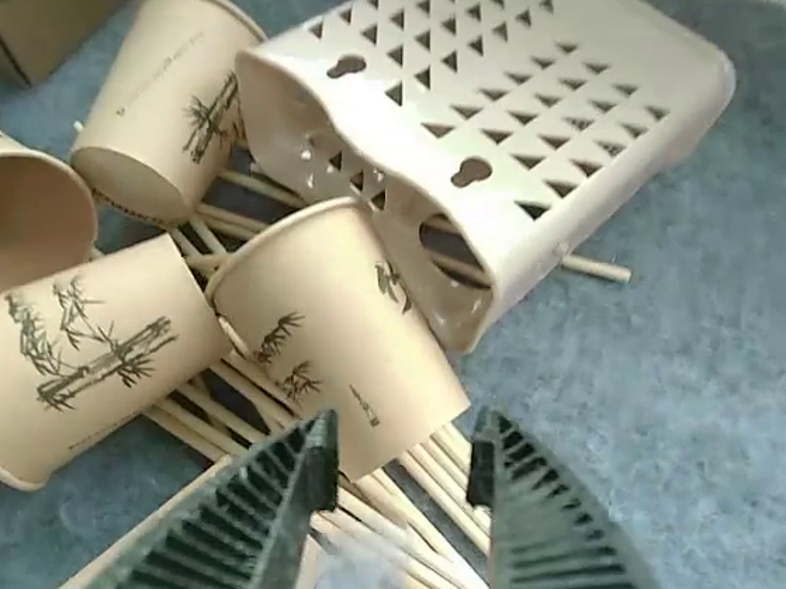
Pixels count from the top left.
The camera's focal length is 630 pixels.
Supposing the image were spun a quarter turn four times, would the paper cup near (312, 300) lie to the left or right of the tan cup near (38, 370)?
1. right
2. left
1
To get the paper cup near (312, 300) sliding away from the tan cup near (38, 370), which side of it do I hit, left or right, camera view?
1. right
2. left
2
